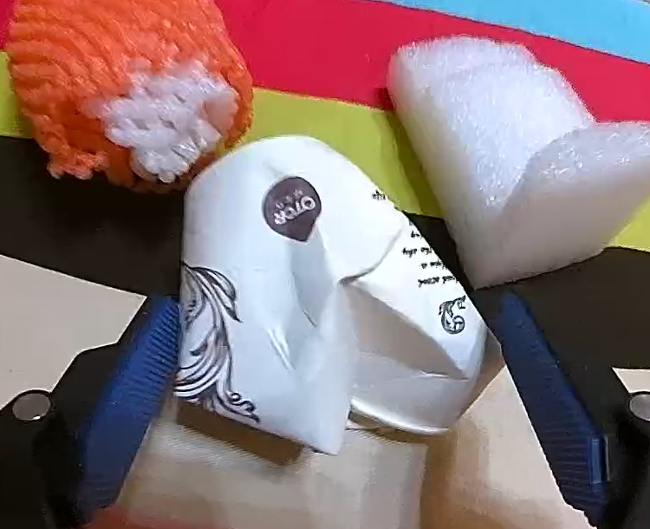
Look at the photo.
pixel column 525, row 312 z-depth	10 cm.
pixel column 402, row 274 distance from pixel column 269, row 113	10 cm.
measured distance pixel column 125, row 405 to pixel column 525, row 312	8 cm.
nearest to cam (pixel column 269, row 113|pixel column 125, row 405)	Pixel column 125, row 405.
pixel column 402, row 274 depth estimate	11 cm.
lens-to-pixel column 295, row 11 distance	21 cm.
